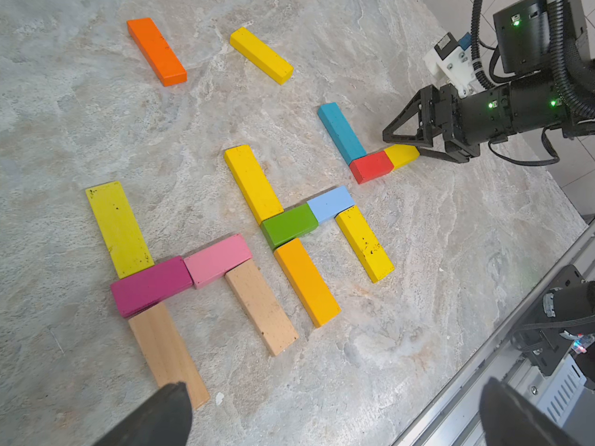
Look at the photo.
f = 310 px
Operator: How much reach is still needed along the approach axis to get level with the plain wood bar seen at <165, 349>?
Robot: About 0.126 m, forward only.
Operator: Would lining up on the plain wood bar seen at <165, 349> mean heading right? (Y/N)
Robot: N.
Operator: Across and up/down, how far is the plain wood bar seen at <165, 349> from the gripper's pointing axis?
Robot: Go 0.145 m to the left and 0.126 m down.
